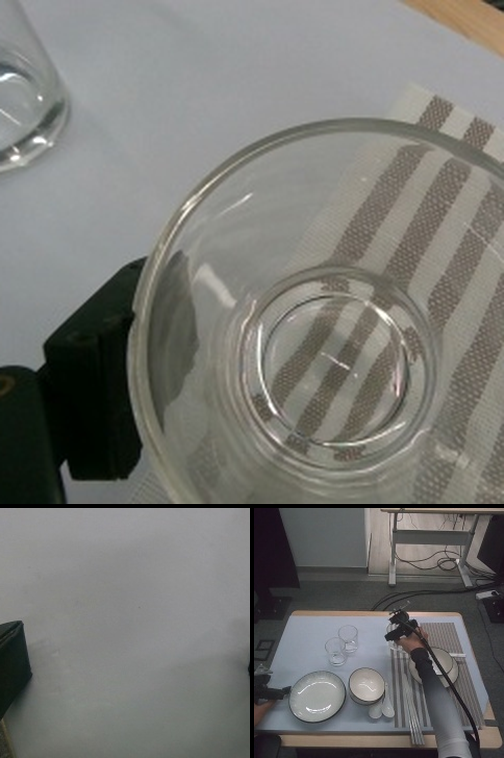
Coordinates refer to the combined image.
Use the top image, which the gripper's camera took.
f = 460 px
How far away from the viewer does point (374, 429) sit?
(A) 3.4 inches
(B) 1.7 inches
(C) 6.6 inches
(C)
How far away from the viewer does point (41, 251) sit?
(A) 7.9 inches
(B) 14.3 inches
(A)
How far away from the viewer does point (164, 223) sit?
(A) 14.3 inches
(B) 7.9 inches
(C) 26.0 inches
(B)
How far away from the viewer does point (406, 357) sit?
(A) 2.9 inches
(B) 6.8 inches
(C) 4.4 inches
(B)
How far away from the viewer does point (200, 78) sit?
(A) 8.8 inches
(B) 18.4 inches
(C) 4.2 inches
(A)
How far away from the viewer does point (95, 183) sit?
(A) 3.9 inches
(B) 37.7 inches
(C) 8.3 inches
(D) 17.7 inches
(C)
